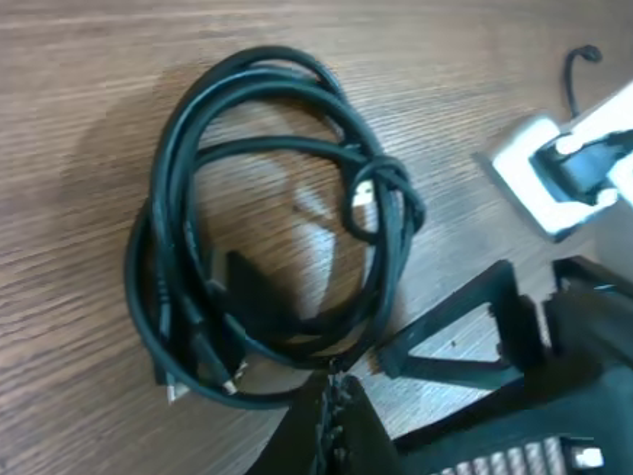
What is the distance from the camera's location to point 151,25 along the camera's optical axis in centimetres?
17.6

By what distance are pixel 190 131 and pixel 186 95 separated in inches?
0.50

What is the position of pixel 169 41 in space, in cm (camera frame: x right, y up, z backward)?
(-5.6, 7.5, -18.0)

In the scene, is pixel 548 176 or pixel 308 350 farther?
pixel 308 350

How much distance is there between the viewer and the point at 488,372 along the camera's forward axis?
225 millimetres

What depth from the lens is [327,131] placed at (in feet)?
0.74

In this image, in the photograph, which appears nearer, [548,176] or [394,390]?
[548,176]

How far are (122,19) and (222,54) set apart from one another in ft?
0.13

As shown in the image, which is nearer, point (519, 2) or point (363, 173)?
point (363, 173)

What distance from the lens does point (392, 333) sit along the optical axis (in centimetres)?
24.4

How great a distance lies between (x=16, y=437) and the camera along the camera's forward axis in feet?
0.46

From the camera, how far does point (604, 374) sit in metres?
0.11

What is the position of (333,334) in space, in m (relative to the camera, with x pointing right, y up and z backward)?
(0.008, -0.043, -0.208)

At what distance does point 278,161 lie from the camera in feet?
0.68

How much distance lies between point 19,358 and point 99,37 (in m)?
0.11

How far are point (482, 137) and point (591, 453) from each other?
238 mm

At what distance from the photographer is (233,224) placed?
0.19 metres

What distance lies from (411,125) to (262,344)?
0.15 meters

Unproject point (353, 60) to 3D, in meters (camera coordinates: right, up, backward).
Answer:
(0.019, 0.092, -0.242)

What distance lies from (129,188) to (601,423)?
15.7 centimetres

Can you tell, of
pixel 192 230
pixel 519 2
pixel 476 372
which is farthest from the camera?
pixel 519 2

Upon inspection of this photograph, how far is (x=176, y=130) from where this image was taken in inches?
6.35

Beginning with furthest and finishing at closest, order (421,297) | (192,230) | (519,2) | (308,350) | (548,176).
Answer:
1. (519,2)
2. (421,297)
3. (308,350)
4. (192,230)
5. (548,176)
